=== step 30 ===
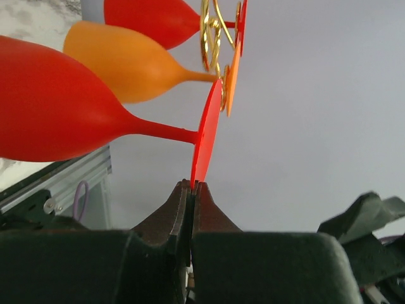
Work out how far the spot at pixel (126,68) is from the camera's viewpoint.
24.2 centimeters
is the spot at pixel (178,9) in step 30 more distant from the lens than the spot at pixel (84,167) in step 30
nope
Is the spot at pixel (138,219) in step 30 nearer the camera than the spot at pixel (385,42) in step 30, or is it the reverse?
the spot at pixel (385,42) in step 30
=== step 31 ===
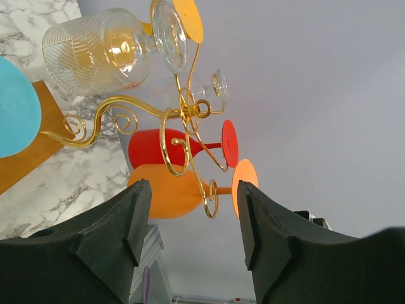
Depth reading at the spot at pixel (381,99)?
47.7 centimeters
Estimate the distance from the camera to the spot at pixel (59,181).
48.4 centimeters
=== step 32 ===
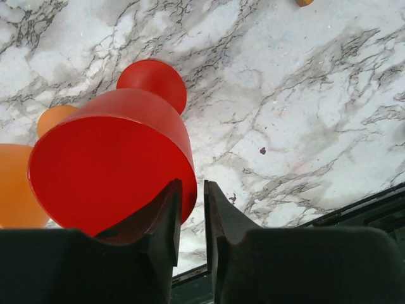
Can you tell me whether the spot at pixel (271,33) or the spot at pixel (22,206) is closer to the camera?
the spot at pixel (22,206)
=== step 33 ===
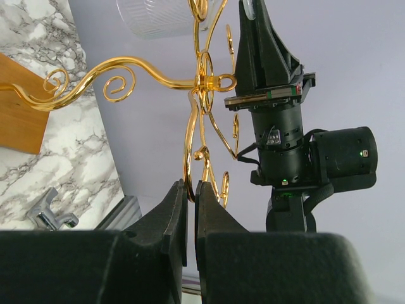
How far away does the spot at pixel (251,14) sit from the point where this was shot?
21.6 centimeters
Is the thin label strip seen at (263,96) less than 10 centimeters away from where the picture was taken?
nope
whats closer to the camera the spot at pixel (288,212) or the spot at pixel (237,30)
the spot at pixel (288,212)
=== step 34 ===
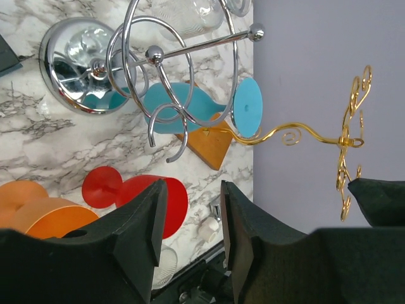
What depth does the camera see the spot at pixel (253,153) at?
85.0 centimeters
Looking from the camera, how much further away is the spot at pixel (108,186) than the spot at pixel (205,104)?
8.7 centimeters
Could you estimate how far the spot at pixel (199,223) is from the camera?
65.1 centimeters
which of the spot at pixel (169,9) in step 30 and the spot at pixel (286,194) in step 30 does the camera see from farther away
the spot at pixel (286,194) in step 30
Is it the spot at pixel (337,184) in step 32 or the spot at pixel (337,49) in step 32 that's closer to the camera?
the spot at pixel (337,49) in step 32
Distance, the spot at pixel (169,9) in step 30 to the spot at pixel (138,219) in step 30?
59.8 centimeters
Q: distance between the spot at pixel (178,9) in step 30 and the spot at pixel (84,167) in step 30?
43.5 centimeters
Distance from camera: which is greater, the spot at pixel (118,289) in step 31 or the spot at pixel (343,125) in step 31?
the spot at pixel (343,125) in step 31
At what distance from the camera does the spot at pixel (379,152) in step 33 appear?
45.4 centimeters
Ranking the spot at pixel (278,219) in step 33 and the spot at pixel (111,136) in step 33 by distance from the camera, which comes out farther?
the spot at pixel (111,136) in step 33
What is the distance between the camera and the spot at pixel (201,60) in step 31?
56.9 centimeters
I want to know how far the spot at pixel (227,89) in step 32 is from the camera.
27.3 centimeters
